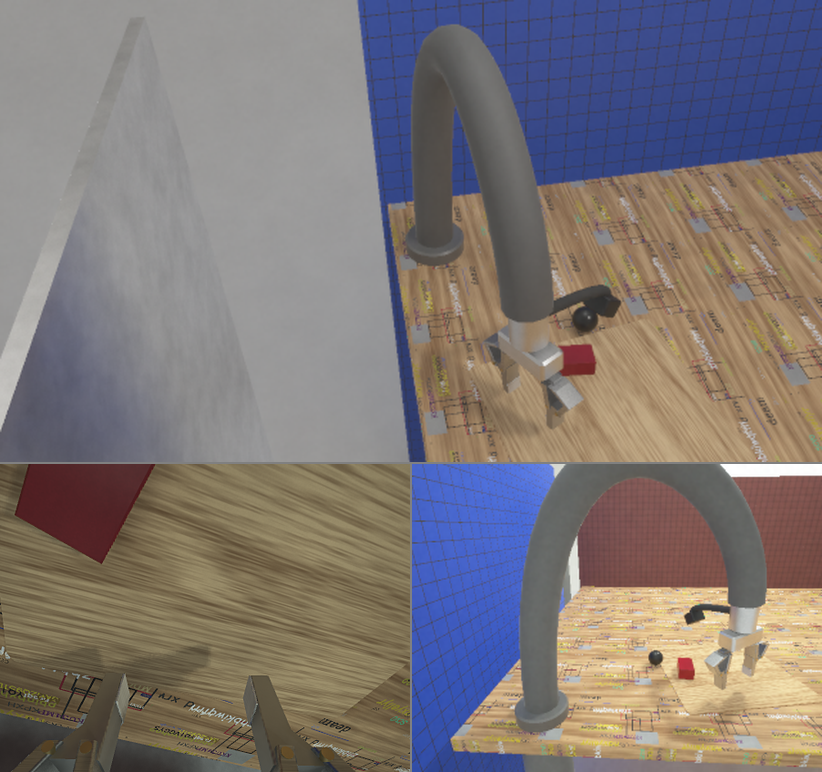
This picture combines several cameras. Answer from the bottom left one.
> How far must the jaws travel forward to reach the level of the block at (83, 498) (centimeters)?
0.6 centimeters
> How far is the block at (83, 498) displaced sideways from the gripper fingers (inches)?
Left: 1.4 inches
